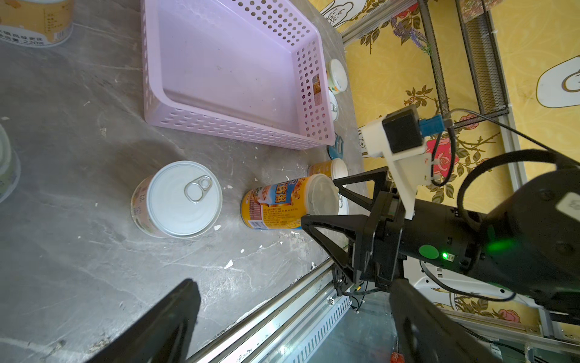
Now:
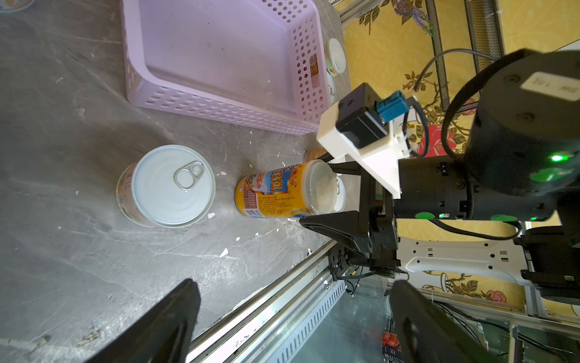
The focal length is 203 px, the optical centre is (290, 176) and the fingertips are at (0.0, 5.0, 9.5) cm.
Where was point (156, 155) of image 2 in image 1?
[169, 170]
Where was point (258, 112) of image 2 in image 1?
[263, 129]
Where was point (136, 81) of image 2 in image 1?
[154, 104]
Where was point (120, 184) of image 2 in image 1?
[135, 197]
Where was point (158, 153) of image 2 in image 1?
[171, 168]
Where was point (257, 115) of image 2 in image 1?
[262, 132]
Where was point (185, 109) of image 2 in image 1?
[196, 127]
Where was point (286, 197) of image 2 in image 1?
[290, 209]
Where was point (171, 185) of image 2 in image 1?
[182, 198]
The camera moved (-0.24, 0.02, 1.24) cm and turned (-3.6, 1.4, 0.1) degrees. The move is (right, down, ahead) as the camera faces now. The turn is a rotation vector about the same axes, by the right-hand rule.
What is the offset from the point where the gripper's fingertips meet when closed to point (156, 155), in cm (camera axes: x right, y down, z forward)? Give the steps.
Same point in image 1: (169, 170)
Lens distortion: small
Corrected for the turn = (169, 170) rotated by (3.6, -1.4, -0.1) degrees = (162, 157)
Shift in x = 162 - 156 = 6 px, too small to triangulate
Depth ≈ 18.6 cm
Right of the camera ≈ -12.4 cm
Down from the camera ≈ -1.7 cm
From the fingertips = (right, down, depth) - fingertips = (-12.4, -1.7, 18.6) - (0.0, 5.0, 9.5) = (-12.4, -6.7, 9.1) cm
Is that point where the fingertips would close? no
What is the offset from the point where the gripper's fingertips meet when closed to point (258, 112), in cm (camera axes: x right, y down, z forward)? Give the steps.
Same point in image 1: (263, 129)
Lens distortion: small
Corrected for the turn = (263, 129) rotated by (3.6, -1.4, -0.1) degrees = (257, 115)
Shift in y = 115 - 112 = 3 px, too small to triangulate
Depth ≈ 27.3 cm
Right of the camera ≈ -4.4 cm
Down from the camera ≈ -8.0 cm
From the fingertips = (right, down, depth) - fingertips = (-4.4, -8.0, 27.3) - (0.0, 5.0, 9.5) = (-4.4, -13.0, 17.8) cm
Is that point where the fingertips would close? no
